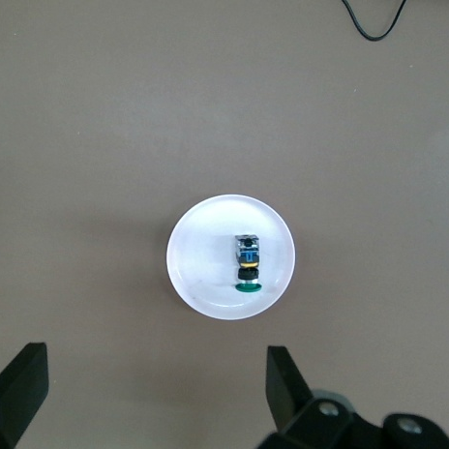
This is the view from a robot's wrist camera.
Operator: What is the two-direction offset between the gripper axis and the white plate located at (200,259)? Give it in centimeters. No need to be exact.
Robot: 4 to the right, 5 down
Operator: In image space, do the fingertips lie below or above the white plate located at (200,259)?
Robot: below
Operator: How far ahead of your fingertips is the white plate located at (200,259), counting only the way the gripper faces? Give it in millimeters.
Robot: 387
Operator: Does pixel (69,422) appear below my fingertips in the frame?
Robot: yes
